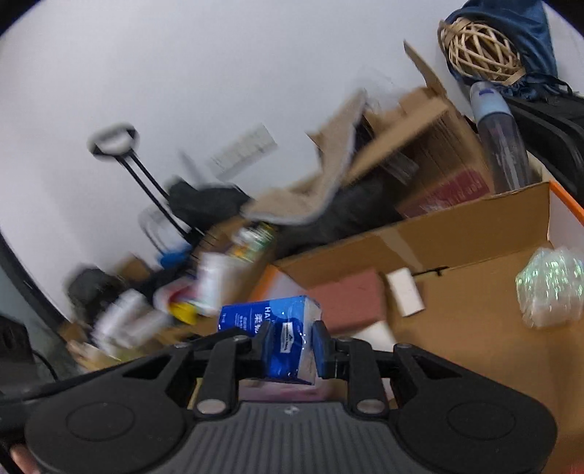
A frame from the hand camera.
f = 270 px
(1) How far does the spot at pixel [133, 454] sit from the spot at pixel [165, 375]?
a) 3.5 cm
b) 2.0 cm
c) 1.1 cm
Solution: a
(2) How far is the spot at pixel [330, 113] from me, looking through this camera?
a) 48.1 cm
b) 33.7 cm
c) 23.6 cm
d) 68.6 cm
Solution: d
(3) From this vantage point, how far off is the spot at pixel [133, 454]?
a) 1.5 cm
b) 2.3 cm
c) 3.6 cm
Solution: c
